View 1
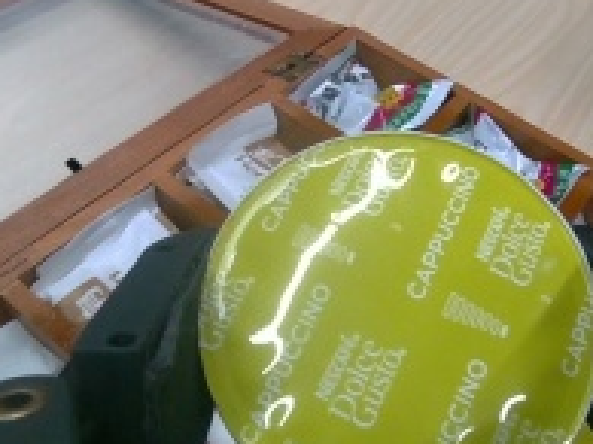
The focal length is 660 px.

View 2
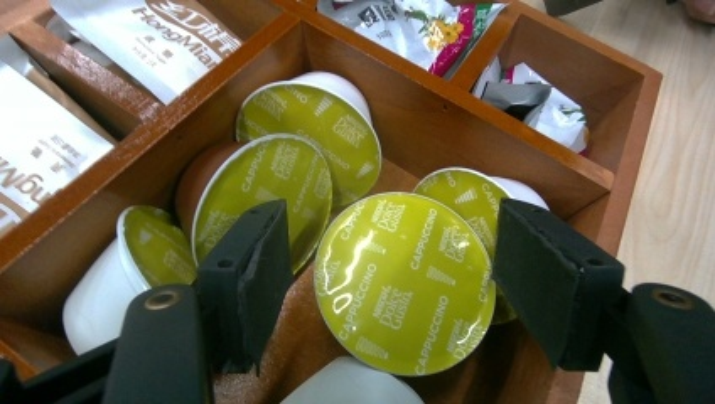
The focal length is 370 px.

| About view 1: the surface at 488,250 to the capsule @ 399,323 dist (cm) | 1.5 |
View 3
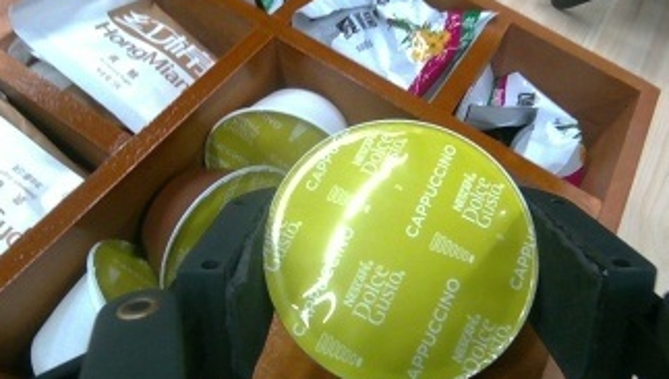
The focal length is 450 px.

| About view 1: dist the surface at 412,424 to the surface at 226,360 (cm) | 2.5 |
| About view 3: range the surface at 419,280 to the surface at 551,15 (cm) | 23.3 |
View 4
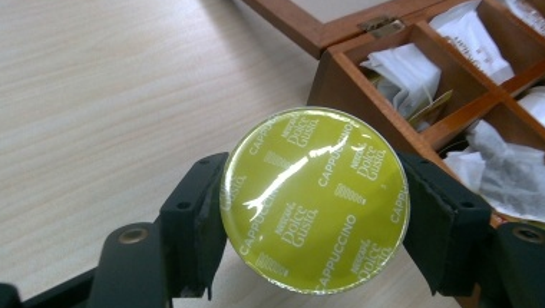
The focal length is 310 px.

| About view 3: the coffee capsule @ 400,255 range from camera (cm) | 8.4 |
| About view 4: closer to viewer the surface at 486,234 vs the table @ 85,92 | surface at 486,234 |
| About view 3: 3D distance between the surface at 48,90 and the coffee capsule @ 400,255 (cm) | 11.5 |
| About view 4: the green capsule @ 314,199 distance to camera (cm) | 8.3 |
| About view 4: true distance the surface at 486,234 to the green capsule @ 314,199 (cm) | 4.0 |
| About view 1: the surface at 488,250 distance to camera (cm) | 8.6 |
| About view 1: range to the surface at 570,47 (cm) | 41.7 |
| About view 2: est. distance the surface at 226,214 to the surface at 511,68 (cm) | 14.0 |
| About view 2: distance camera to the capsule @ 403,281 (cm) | 9.9 |
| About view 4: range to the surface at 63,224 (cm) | 15.0 |
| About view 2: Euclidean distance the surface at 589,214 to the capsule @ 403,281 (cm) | 6.8 |
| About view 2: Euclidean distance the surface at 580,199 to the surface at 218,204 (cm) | 11.5 |
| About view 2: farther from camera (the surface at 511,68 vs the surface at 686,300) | surface at 511,68 |
